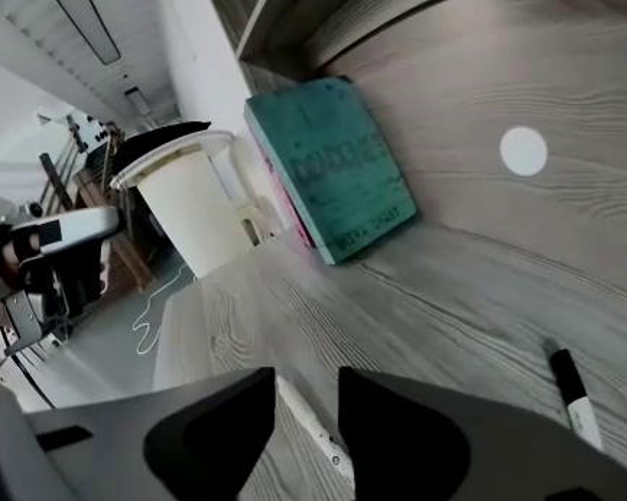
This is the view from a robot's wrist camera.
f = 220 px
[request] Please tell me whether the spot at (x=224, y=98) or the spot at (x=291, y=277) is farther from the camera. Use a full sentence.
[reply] Measured from the camera, the farther of the spot at (x=224, y=98) and the spot at (x=291, y=277) is the spot at (x=224, y=98).
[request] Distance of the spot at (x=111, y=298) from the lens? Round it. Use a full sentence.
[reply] From the lens, the spot at (x=111, y=298) is about 222 cm away.
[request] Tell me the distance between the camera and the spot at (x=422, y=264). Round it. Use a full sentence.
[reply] The estimated depth of the spot at (x=422, y=264) from the camera is 25 cm.
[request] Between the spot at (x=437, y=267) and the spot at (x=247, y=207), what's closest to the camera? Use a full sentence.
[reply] Depth-wise, of the spot at (x=437, y=267) and the spot at (x=247, y=207), the nearer is the spot at (x=437, y=267).
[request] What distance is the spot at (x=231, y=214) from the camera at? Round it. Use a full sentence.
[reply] The distance between the lens and the spot at (x=231, y=214) is 84 cm.
